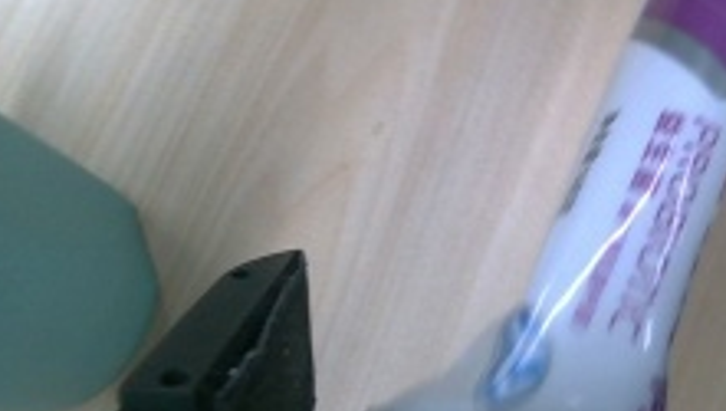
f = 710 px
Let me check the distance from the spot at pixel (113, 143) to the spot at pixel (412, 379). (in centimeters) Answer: About 12.1 centimeters, straight-line.
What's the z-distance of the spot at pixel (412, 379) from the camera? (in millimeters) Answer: Looks like 187 millimeters.
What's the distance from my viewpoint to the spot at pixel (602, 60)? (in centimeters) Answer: Roughly 19.7 centimeters.
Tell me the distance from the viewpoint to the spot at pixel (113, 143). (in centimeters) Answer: Roughly 23.5 centimeters.
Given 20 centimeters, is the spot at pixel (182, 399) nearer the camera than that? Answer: yep
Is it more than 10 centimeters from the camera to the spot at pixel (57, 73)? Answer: yep
